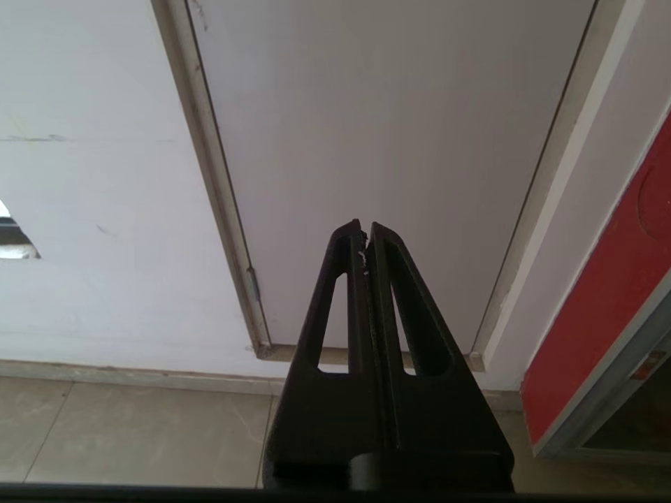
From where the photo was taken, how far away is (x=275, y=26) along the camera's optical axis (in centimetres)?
59.2

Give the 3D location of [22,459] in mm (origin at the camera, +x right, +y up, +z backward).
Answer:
(-833, -554, -1187)

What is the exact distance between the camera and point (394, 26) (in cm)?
58.2

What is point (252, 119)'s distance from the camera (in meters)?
0.696

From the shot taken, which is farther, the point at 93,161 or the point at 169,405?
the point at 169,405

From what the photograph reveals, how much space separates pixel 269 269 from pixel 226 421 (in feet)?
1.774

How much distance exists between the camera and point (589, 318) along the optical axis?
0.785 metres

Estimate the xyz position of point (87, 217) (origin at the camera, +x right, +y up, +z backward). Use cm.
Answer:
(-46.1, 6.4, -83.7)

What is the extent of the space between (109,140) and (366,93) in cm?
40.5

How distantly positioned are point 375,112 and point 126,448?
109.0 centimetres

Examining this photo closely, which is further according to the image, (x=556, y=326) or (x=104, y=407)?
(x=104, y=407)

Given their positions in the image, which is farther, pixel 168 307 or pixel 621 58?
pixel 168 307

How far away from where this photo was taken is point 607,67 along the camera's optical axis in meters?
0.585

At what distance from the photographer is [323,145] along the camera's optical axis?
71.9cm

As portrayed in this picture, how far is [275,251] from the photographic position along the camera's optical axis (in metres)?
0.912

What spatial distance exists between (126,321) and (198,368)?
0.814 feet

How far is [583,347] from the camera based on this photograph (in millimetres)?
805

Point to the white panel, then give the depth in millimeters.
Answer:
[379,140], 705 millimeters
